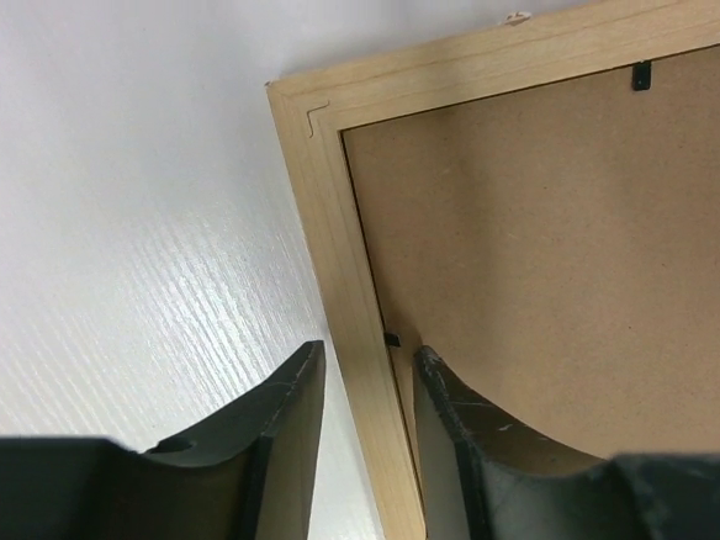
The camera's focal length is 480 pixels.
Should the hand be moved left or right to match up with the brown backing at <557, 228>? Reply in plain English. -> The brown backing at <557, 228> is positioned to the gripper's right.
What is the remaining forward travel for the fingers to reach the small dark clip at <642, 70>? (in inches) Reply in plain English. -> Counting only the direction the gripper points, the small dark clip at <642, 70> is ahead of the jaw tips by 1.6 in.
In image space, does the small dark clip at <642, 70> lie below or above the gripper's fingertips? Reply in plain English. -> In the camera image, the small dark clip at <642, 70> is above the gripper's fingertips.
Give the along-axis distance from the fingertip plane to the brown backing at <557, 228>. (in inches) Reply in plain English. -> The gripper's remaining advance to be level with the brown backing at <557, 228> is 0.9 in.
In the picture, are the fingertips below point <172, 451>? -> No.
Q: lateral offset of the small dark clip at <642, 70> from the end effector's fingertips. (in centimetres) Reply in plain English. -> The left-right offset of the small dark clip at <642, 70> with respect to the end effector is 7.0 cm right.
